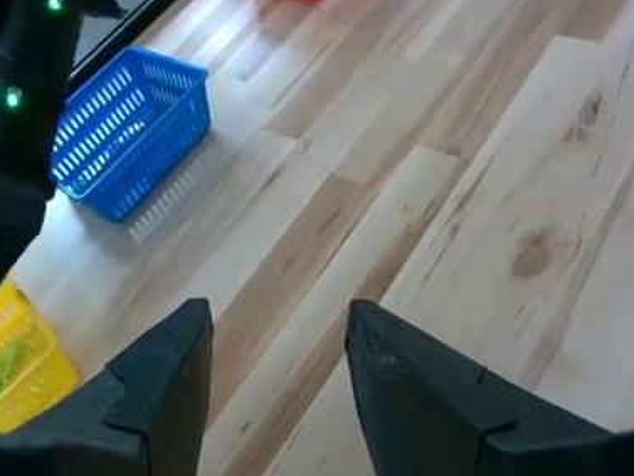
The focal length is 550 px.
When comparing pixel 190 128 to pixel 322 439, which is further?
pixel 190 128

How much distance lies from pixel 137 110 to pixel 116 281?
191mm

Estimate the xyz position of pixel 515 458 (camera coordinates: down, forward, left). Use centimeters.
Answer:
(2.2, 5.8, -2.0)

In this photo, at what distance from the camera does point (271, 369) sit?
34.3cm

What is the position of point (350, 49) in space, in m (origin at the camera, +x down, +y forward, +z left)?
(-0.172, 0.506, -0.029)

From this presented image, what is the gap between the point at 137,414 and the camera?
6.0 centimetres

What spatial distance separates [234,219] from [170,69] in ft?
0.510

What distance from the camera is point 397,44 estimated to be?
49.6 cm

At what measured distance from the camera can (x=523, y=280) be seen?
13.67 inches

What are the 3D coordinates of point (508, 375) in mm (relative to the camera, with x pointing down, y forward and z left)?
(76, 317, -103)

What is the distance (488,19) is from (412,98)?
0.354ft

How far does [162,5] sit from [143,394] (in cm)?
65.0

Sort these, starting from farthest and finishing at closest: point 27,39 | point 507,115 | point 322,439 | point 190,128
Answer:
1. point 190,128
2. point 507,115
3. point 322,439
4. point 27,39

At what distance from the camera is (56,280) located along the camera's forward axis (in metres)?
0.419

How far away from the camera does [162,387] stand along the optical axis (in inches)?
2.60

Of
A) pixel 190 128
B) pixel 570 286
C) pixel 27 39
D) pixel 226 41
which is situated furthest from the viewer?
pixel 226 41

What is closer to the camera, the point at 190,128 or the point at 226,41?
the point at 190,128

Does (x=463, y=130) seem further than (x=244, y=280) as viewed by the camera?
Yes

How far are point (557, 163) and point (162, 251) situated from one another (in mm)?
288

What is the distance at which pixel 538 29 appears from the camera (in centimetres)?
47.0

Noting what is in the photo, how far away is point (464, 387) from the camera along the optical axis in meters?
0.073

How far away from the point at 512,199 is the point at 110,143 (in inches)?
13.84

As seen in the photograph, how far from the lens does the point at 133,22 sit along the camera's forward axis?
597mm
